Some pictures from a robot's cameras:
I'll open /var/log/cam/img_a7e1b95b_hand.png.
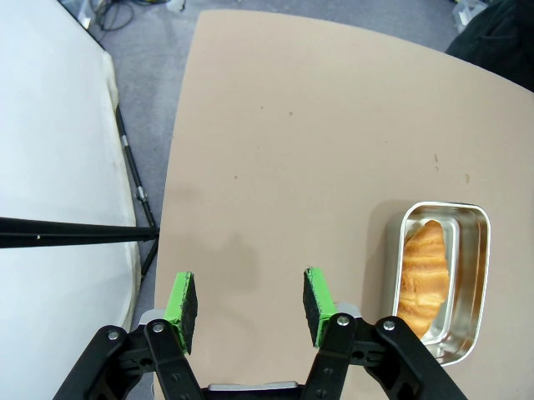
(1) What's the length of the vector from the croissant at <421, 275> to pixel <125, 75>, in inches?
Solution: Roughly 56.0 inches.
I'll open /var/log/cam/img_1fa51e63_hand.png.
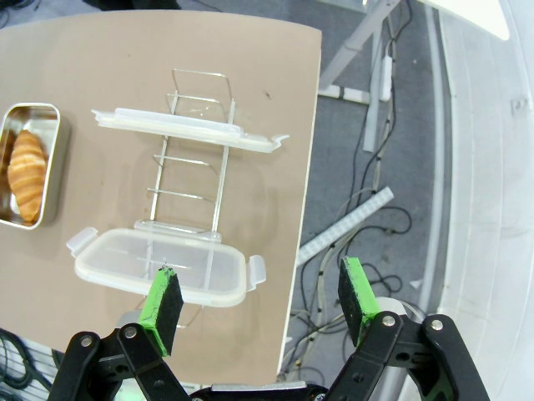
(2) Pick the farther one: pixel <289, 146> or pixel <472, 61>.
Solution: It would be pixel <472, 61>.
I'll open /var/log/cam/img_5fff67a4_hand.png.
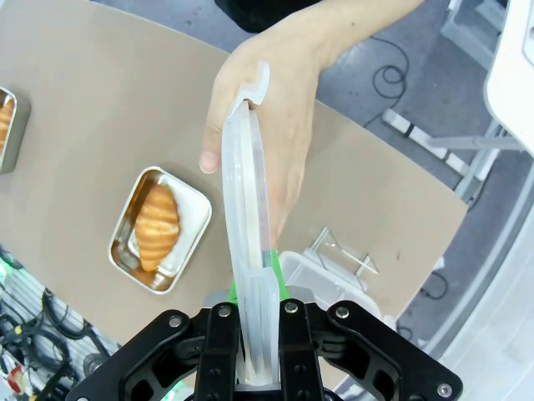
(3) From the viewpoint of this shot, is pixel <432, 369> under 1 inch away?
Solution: No
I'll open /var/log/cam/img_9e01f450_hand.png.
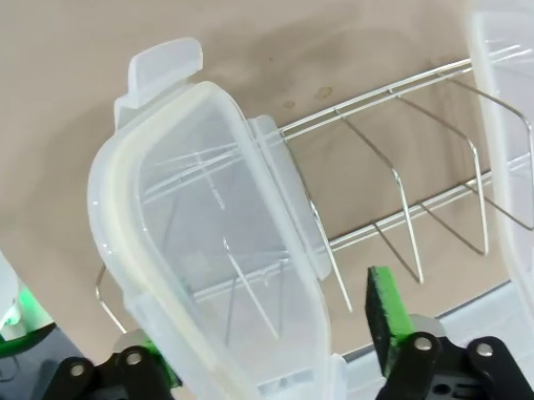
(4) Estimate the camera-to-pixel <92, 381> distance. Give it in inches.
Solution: I'd estimate 3.5 inches.
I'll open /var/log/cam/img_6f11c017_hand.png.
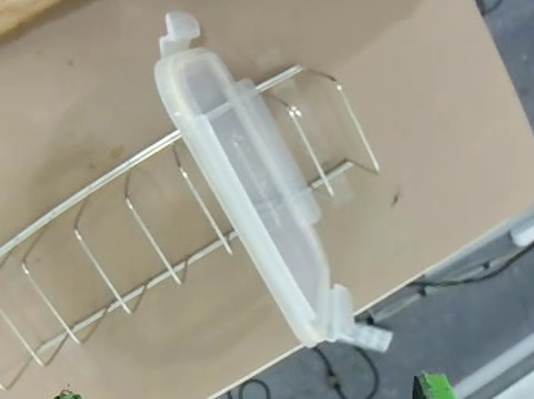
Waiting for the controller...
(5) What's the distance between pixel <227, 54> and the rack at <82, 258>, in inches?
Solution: The distance is about 7.7 inches.
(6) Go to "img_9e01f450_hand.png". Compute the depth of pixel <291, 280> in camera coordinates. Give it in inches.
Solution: The depth is 10.7 inches.
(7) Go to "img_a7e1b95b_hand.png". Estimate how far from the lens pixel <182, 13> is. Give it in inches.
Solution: I'd say 49.7 inches.
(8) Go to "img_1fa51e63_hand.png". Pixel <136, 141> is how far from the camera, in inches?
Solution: Its depth is about 16.6 inches.
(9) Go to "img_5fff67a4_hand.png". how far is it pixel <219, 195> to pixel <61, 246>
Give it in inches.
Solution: Approximately 15.0 inches.
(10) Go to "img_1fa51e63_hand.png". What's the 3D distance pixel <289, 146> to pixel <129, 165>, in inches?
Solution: It's about 9.5 inches.
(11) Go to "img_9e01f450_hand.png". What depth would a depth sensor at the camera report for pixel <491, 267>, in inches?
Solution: Roughly 10.6 inches from the viewpoint.
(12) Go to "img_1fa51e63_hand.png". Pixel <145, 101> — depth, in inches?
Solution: Approximately 16.8 inches.
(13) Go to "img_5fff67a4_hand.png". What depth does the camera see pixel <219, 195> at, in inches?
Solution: It's roughly 18.8 inches from the lens.
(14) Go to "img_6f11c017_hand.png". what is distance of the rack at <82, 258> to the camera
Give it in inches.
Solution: The depth is 16.8 inches.
